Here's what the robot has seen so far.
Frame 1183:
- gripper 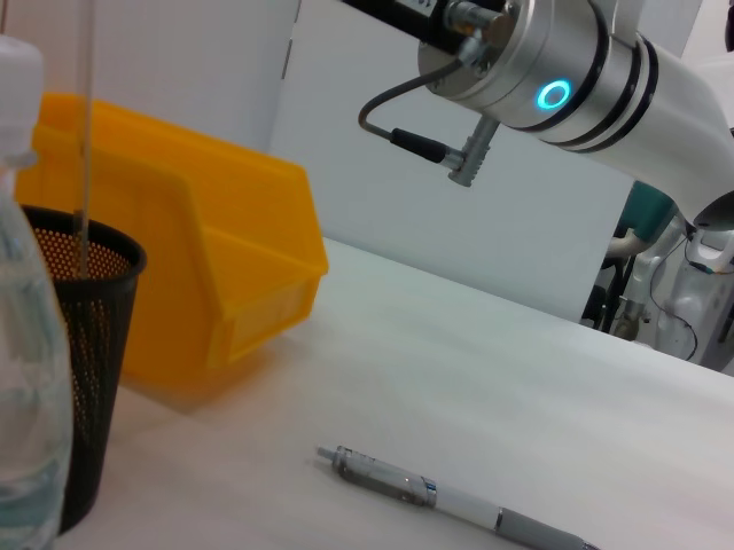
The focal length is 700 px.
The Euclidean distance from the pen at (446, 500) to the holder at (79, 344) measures 19.4 centimeters.
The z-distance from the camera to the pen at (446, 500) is 34.3 centimeters.
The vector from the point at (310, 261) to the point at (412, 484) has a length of 17.1 centimeters.
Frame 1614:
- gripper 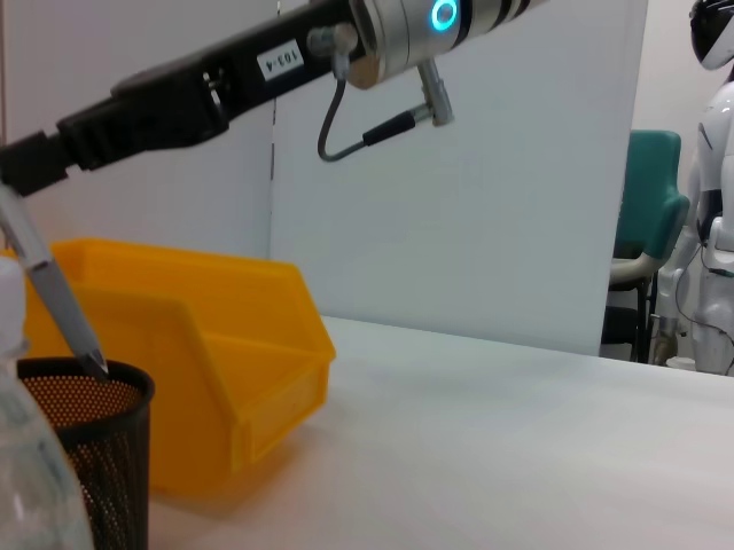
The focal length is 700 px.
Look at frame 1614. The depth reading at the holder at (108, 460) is 26.2 centimeters.
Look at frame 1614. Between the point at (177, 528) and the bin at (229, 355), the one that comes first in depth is the point at (177, 528).
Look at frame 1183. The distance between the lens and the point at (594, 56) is 30.9 centimeters.
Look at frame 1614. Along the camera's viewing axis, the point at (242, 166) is 77.3 centimeters out.
